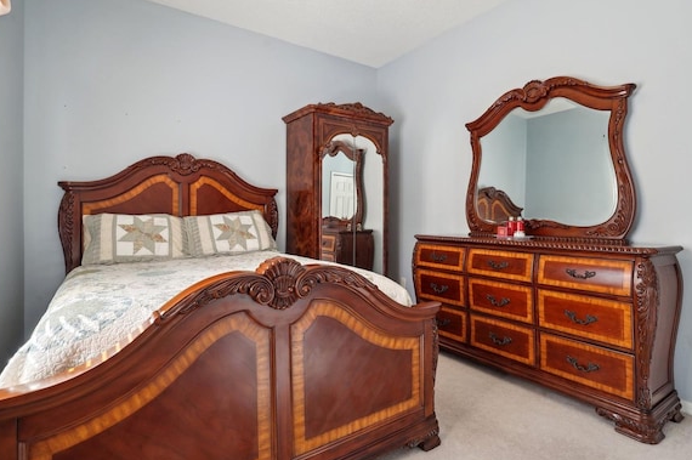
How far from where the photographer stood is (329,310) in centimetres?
149

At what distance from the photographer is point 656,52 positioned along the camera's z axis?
212 centimetres

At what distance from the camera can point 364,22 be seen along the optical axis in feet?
10.5

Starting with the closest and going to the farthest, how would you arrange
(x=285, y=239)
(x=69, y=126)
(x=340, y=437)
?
1. (x=340, y=437)
2. (x=69, y=126)
3. (x=285, y=239)

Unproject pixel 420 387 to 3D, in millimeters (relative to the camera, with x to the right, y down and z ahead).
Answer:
(338, 709, 1758)

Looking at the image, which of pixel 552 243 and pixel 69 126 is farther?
pixel 69 126

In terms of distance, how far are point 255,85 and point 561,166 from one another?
257cm

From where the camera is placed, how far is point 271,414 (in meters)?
1.36

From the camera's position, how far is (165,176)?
2981mm

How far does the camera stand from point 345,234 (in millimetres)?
3457

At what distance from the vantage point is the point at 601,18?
7.71ft

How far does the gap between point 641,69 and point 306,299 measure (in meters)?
2.34

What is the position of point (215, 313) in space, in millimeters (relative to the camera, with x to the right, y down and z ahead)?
(-411, 263, 1242)

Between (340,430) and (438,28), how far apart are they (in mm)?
3219

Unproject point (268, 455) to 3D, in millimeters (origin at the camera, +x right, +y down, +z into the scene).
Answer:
(-263, 774, 1361)

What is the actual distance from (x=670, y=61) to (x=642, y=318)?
143 cm

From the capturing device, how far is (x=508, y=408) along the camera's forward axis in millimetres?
2143

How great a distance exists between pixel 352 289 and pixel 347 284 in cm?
3

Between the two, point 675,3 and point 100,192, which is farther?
point 100,192

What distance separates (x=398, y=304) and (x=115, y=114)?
251 centimetres

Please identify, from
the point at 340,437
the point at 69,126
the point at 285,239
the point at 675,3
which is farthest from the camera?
the point at 285,239

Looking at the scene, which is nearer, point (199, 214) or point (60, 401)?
point (60, 401)

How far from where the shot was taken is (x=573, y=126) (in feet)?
8.20
